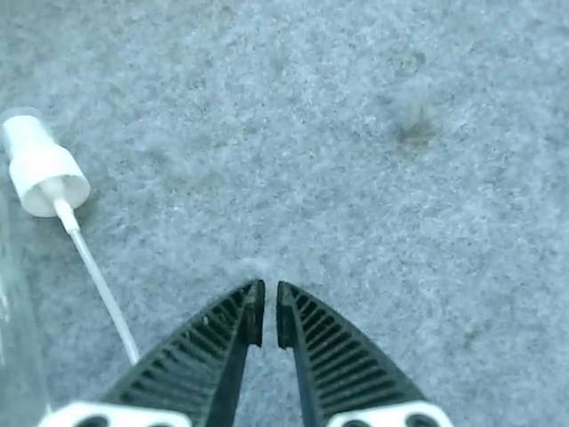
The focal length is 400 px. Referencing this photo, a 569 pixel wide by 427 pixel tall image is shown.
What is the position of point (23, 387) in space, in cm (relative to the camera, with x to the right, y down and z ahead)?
(-9.2, 5.9, 13.6)

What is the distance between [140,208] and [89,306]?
0.04 meters

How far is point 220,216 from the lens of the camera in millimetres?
153

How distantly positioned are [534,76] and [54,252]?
20.5 cm

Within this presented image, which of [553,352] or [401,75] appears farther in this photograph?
[401,75]

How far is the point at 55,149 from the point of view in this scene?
0.492ft

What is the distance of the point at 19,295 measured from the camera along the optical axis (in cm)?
14.6

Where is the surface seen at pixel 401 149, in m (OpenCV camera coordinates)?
(0.043, -0.026, 0.160)

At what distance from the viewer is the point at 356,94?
16.9 cm

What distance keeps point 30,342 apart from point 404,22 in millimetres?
198

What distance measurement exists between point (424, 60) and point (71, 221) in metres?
0.16

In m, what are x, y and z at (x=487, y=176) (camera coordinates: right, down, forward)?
(0.074, -0.014, 0.155)

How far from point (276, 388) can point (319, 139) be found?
3.72 inches

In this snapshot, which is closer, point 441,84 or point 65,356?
point 65,356

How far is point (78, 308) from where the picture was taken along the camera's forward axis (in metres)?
0.14

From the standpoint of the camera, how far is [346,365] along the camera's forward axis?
0.09m

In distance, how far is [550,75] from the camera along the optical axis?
0.555ft

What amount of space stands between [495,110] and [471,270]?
6.9 cm

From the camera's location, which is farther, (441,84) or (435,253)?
(441,84)

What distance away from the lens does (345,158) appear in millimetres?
160

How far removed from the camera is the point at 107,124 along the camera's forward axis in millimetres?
169
